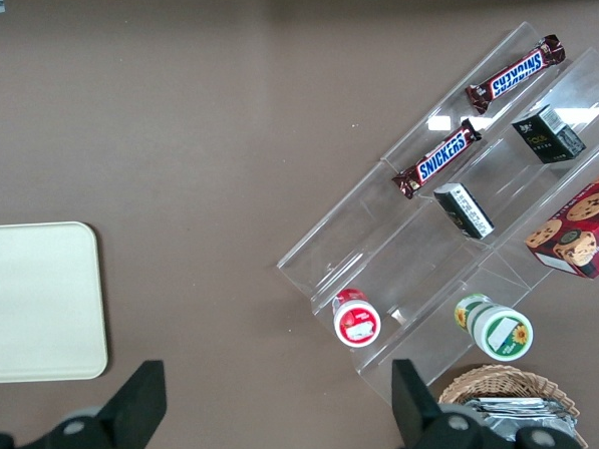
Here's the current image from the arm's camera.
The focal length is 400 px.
Q: Depth reading at point (176, 267)?
A: 61.8 cm from the camera.
Q: Depth reading at point (194, 148)?
A: 60.3 cm from the camera.
Q: Depth reading at point (132, 142)?
A: 60.5 cm from the camera.
Q: Depth reading at point (353, 313)?
A: 43.6 cm from the camera.
Q: Depth reading at point (524, 252)?
A: 51.9 cm from the camera.
Q: Depth reading at point (178, 220)?
A: 61.2 cm from the camera.
Q: How far into the scene is point (151, 76), counting from the camera?
A: Approximately 59.6 cm.
